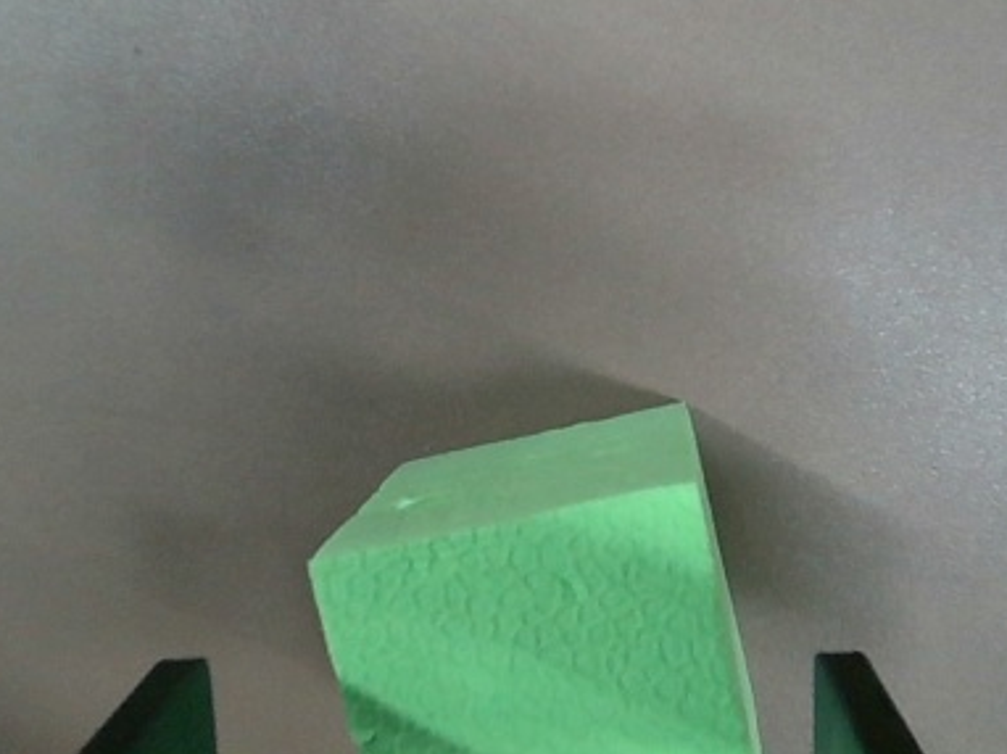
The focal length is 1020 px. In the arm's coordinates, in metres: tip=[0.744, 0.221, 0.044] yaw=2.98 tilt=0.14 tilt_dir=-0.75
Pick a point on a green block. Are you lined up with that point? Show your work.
Green block: at (528, 615)
Where the gripper would land: (515, 668)
Error right in the image ≈ 0.004 m
Error up in the image ≈ 0.013 m
Image right, in the arm's axes = (cos(yaw), sin(yaw)) = (cos(2.98), sin(2.98)) = (-0.987, 0.161)
Image up, in the arm's axes = (-sin(yaw), cos(yaw)) = (-0.161, -0.987)
Move = error right × image right + error up × image up = 0.004 × (-0.987, 0.161) + 0.013 × (-0.161, -0.987) = (-0.006, -0.012) m
New position = tip + move = (0.744, 0.221) + (-0.006, -0.012) = (0.738, 0.209) m
Distance to move = √((-0.006)² + (-0.012)²) = 0.013 m
Lined up (within 0.02 m)? 0.013 < 0.02, so yes
